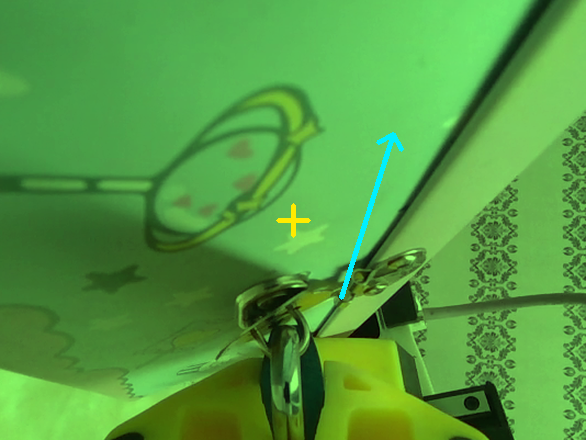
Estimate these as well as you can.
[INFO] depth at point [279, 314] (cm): 7.8
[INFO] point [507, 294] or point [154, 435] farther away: point [507, 294]
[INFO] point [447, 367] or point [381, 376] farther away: point [447, 367]
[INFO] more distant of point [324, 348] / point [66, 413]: point [66, 413]
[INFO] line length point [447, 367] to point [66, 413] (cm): 62.3
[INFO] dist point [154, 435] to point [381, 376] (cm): 7.5
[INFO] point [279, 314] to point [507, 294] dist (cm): 69.4
